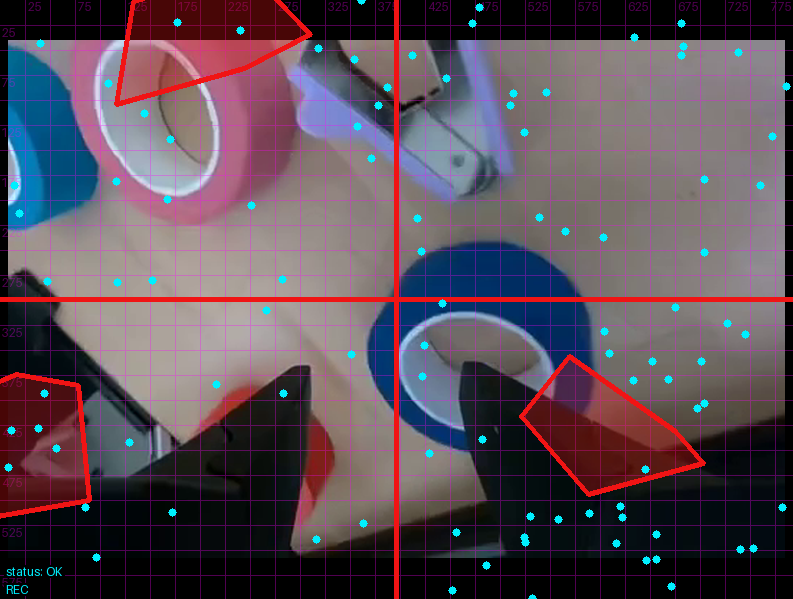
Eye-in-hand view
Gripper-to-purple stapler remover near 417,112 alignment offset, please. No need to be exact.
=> Right: 0 inches, up: 2 inches
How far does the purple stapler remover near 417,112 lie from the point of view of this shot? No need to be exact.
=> 4 inches
